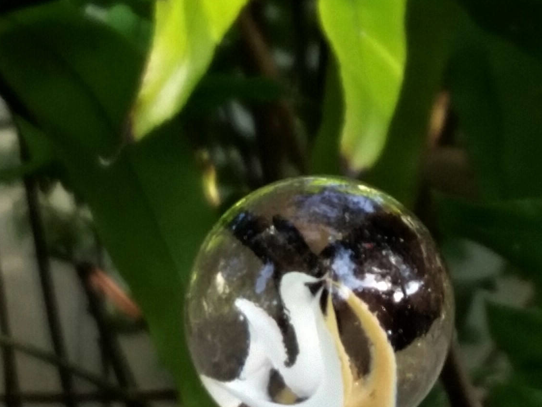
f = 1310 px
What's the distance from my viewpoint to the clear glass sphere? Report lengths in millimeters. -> 140 mm.
